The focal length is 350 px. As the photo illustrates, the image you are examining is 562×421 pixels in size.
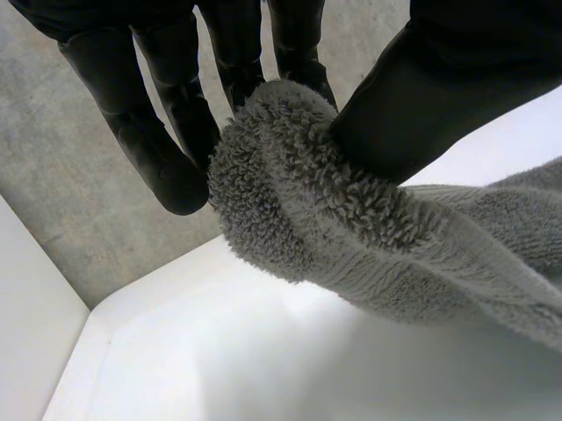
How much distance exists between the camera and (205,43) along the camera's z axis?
590mm

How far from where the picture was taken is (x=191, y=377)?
13.45 inches

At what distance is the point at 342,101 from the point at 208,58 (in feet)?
0.882

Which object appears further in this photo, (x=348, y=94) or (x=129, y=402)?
(x=348, y=94)

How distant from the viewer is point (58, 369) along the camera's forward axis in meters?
0.456

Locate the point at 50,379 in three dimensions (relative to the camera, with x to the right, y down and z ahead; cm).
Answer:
(-29.4, 21.2, 43.5)

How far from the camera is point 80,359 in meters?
0.468

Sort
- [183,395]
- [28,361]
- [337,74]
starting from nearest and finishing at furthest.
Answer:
[183,395]
[28,361]
[337,74]

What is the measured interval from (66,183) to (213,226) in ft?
0.855

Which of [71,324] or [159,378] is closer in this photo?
[159,378]

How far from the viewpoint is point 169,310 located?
19.05 inches

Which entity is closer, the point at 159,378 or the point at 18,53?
the point at 159,378

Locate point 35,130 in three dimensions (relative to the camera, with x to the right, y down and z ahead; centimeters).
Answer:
(-39.4, -13.4, 54.7)

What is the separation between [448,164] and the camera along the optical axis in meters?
0.519

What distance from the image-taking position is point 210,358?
0.356 metres

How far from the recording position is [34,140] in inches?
21.67

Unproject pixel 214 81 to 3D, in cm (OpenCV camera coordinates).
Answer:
(-11.9, -23.5, 60.9)

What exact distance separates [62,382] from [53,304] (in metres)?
0.141

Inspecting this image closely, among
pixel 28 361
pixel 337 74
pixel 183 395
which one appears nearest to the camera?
pixel 183 395

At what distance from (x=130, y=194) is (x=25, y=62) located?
0.816 feet

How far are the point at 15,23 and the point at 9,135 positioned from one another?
0.166 metres

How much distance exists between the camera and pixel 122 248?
63.1 cm

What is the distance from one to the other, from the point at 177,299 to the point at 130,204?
0.219 meters
